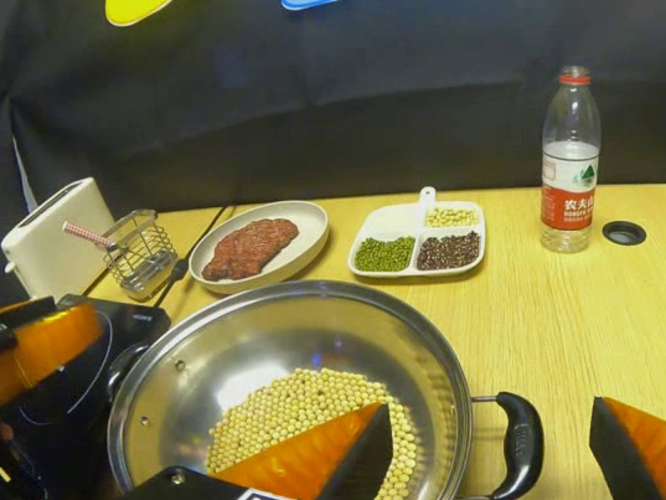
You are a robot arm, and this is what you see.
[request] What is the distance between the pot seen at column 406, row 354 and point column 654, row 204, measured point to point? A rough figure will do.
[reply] 42 cm
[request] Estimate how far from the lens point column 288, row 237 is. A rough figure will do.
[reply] 56 cm
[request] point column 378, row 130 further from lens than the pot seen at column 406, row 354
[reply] Yes
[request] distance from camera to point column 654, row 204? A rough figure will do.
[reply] 39 cm
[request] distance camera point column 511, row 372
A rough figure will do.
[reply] 27 cm
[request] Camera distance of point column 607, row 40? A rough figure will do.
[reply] 35 cm
